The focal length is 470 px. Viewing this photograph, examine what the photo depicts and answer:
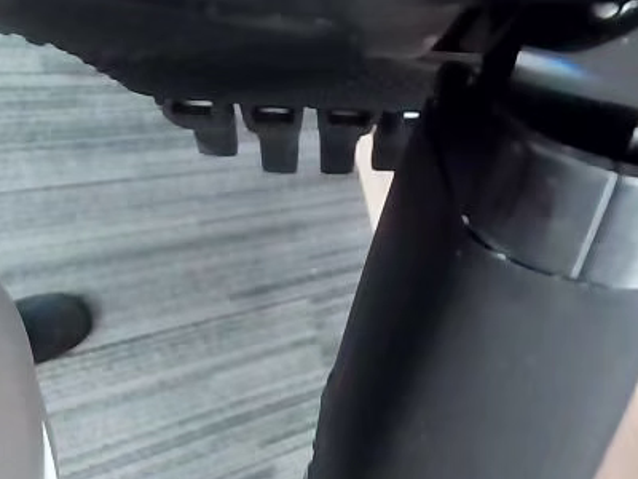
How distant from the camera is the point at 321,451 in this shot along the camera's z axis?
68mm

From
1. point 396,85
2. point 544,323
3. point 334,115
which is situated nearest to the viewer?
point 544,323

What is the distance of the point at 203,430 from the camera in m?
0.575

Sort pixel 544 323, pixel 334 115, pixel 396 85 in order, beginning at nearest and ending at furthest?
pixel 544 323, pixel 396 85, pixel 334 115

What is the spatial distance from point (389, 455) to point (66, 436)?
581 mm

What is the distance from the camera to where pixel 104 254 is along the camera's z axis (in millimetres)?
567

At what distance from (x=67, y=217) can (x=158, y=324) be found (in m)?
0.158

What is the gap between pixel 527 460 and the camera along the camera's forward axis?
50 mm

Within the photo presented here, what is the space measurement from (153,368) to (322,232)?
27.1 cm

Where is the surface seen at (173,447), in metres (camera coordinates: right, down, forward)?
(-0.169, 0.241, 0.562)

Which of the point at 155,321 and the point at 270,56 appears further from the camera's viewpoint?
the point at 155,321

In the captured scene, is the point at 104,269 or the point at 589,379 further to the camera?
the point at 104,269

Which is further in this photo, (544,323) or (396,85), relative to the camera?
(396,85)

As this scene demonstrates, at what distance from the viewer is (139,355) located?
56.4cm

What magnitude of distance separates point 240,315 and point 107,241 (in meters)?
0.176

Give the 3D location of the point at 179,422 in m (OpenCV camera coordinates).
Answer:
(-0.163, 0.214, 0.568)

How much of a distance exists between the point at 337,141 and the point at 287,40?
77 mm

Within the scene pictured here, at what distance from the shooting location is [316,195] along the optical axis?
0.668 m

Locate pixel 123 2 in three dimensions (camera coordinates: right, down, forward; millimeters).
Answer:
(-19, -23, 48)

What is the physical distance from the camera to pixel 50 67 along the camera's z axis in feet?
1.886

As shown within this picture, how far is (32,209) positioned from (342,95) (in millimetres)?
560

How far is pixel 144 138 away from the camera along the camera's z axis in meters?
0.600

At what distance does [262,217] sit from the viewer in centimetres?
63.7
